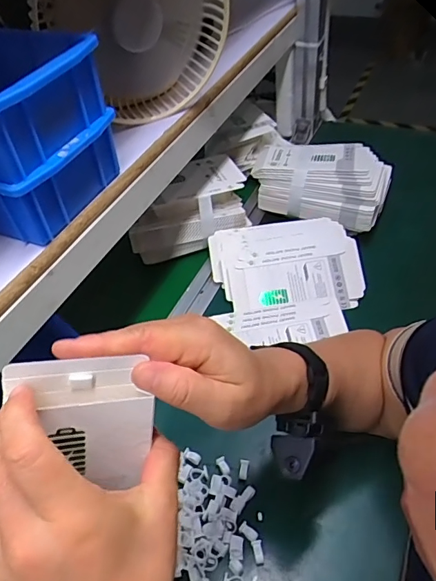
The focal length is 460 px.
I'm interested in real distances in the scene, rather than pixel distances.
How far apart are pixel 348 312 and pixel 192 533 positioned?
1.064 feet

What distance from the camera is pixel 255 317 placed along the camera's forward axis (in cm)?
58.8

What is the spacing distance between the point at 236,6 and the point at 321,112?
26.1 cm

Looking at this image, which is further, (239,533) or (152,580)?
(239,533)

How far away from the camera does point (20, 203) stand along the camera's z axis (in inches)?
13.75

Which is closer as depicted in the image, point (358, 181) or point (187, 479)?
point (187, 479)

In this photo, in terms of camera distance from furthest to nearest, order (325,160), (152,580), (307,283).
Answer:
1. (325,160)
2. (307,283)
3. (152,580)

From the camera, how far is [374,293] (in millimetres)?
601

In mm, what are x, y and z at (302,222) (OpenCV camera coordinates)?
(124, -100, 670)

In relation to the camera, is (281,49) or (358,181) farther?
(281,49)

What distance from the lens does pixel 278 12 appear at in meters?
0.733

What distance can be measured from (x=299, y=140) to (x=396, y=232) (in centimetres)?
32.1

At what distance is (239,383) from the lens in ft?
0.863

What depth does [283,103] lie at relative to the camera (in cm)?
84.1

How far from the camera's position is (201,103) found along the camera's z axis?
0.548 meters

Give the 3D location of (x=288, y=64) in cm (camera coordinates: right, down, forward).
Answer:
(12.2, -39.0, 78.7)

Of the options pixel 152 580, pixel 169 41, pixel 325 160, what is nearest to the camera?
pixel 152 580

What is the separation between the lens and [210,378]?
0.263m

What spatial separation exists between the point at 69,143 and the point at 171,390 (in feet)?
0.769

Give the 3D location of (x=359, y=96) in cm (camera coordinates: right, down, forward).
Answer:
(77.3, -105.8, 248.7)

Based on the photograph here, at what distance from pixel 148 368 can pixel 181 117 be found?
0.364 m

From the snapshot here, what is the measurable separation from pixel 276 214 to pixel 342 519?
0.436 m

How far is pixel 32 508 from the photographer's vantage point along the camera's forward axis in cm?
20.4
